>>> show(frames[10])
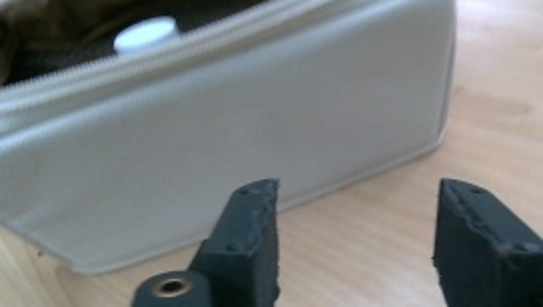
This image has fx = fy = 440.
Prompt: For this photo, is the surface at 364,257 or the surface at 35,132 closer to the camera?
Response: surface at 35,132

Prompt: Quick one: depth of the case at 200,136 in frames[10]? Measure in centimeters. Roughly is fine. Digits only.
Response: 17

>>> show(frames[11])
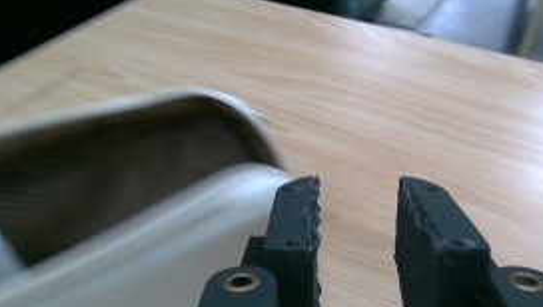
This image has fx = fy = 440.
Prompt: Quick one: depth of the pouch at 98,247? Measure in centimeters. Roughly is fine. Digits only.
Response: 14

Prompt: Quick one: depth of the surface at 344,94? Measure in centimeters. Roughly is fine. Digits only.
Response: 37

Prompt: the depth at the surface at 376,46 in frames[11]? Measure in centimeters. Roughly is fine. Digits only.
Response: 42

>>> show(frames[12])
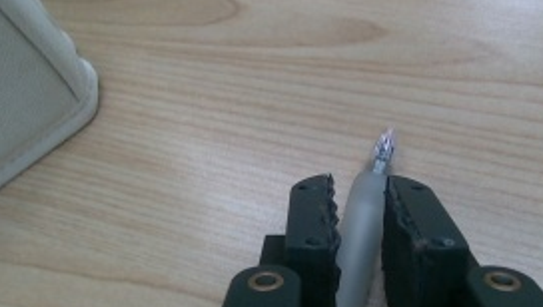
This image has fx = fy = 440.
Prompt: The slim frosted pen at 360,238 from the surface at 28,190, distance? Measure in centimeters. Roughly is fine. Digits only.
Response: 10

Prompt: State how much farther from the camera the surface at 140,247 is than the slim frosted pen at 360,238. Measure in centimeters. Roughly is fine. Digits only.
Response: 3

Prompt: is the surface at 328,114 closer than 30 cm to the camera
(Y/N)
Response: Y

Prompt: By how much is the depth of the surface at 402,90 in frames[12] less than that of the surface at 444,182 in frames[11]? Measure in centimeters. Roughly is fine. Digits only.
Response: 15

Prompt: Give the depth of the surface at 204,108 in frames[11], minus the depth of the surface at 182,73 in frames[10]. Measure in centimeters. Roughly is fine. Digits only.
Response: 5

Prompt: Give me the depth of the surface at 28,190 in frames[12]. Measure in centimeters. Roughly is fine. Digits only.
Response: 14

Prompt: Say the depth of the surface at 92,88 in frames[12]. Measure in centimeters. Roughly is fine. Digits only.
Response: 14

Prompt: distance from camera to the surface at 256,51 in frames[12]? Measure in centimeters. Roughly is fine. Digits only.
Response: 15

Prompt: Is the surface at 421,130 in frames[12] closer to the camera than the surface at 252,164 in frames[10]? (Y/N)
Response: Y

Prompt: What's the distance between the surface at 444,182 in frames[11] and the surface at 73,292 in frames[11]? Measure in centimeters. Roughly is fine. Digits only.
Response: 23

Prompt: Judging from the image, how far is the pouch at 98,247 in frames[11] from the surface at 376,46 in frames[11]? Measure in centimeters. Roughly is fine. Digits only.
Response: 35

